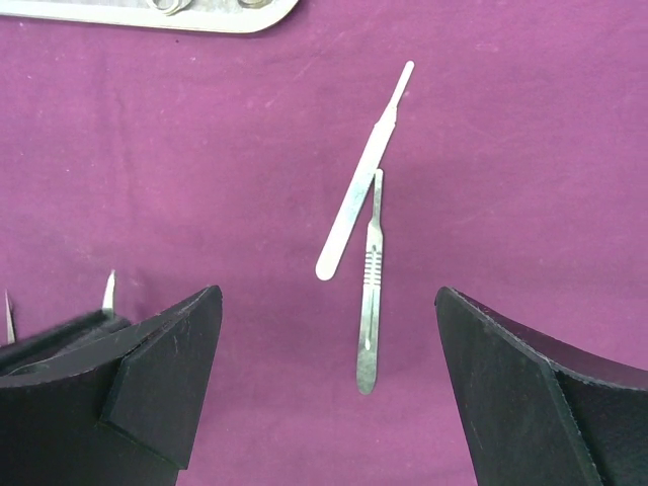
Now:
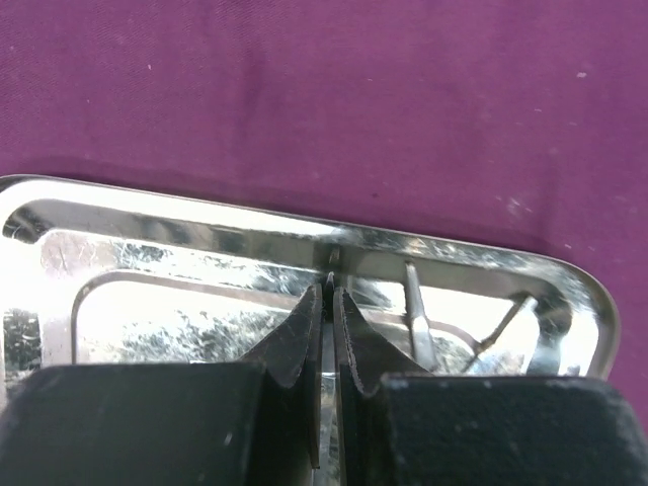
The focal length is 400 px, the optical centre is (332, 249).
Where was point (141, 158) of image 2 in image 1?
out of view
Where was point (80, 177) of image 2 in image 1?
out of view
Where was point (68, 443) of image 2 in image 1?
on the gripper
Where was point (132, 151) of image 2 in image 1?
out of view
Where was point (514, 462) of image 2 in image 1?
on the gripper
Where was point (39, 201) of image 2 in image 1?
out of view
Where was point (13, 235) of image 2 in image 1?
out of view
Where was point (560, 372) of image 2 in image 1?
on the gripper
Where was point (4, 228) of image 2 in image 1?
out of view
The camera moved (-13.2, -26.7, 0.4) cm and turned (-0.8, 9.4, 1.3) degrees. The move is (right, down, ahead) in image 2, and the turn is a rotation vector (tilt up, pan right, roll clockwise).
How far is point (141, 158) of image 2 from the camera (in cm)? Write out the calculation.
In image 1: out of view, so can't triangulate
Depth by eye ~ 14.5 cm
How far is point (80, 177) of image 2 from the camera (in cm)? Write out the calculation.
In image 1: out of view, so can't triangulate
Depth by eye ~ 14.8 cm
